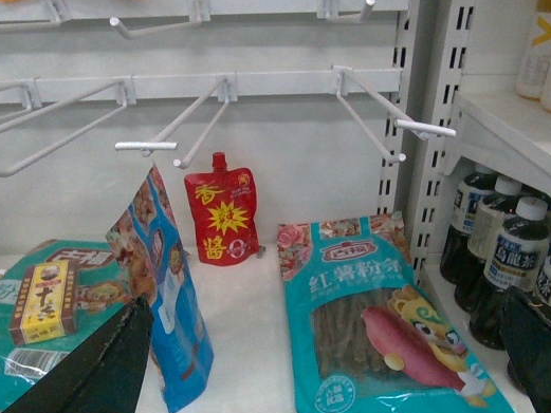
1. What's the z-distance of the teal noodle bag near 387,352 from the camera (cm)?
43
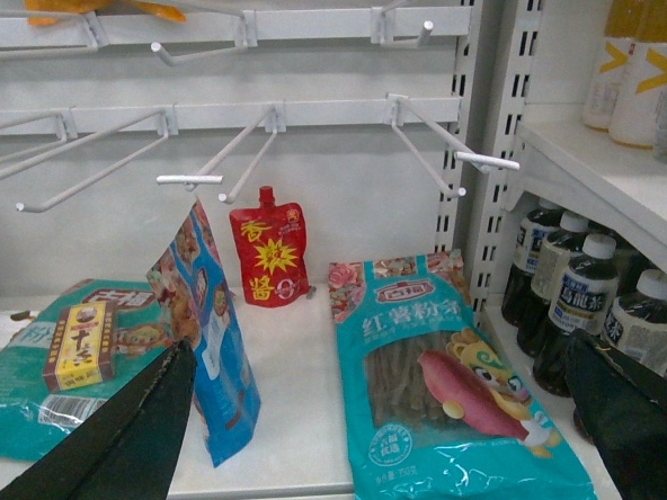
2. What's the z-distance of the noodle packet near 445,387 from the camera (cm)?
45
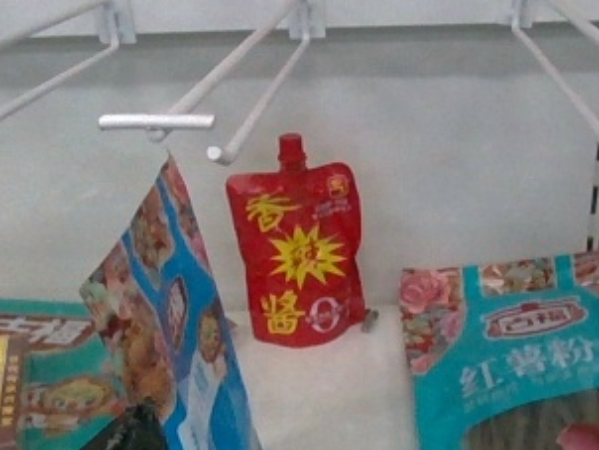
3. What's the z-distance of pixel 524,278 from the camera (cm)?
65
